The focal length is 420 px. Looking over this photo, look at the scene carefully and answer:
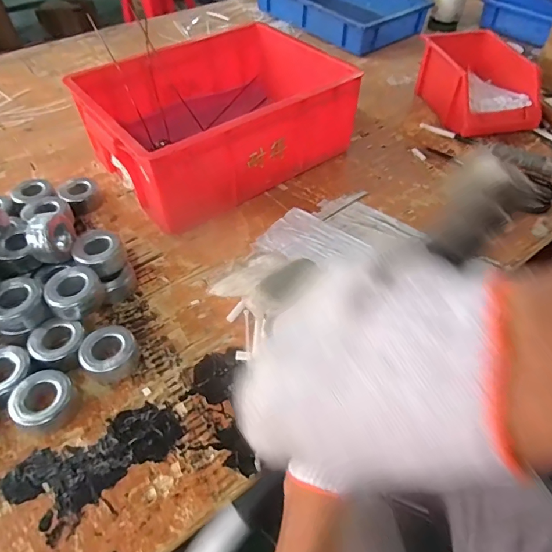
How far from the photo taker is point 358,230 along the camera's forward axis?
658 mm

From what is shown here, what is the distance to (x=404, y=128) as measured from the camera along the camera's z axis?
2.850ft

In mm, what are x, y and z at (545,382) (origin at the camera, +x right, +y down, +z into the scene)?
(82, 33, 130)

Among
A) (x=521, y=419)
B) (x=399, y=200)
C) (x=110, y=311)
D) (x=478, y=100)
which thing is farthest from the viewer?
(x=478, y=100)

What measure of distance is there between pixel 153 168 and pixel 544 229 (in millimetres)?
591

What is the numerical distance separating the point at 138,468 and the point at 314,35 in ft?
3.85

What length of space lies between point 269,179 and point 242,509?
23.23 inches

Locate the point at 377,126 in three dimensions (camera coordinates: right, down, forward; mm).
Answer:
(208, -307, 873)

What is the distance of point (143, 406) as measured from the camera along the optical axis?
1.556 feet

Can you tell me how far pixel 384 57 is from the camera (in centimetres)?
110.5

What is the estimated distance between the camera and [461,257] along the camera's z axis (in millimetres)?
187

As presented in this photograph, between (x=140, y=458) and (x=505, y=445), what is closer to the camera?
(x=505, y=445)

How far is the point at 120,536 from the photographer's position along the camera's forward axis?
1.296 feet

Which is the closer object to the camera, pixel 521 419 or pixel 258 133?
pixel 521 419

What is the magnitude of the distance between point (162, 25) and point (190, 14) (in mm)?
135

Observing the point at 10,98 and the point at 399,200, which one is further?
the point at 10,98

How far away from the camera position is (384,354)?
5.92 inches

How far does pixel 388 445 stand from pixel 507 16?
4.590 feet

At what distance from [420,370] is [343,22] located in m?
1.16

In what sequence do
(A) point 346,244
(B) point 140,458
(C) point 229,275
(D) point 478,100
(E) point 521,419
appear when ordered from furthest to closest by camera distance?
1. (D) point 478,100
2. (A) point 346,244
3. (C) point 229,275
4. (B) point 140,458
5. (E) point 521,419

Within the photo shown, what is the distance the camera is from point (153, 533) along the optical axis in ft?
1.30

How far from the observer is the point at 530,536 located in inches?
19.96

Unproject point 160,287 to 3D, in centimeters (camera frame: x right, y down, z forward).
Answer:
(-16.1, 1.6, 59.2)
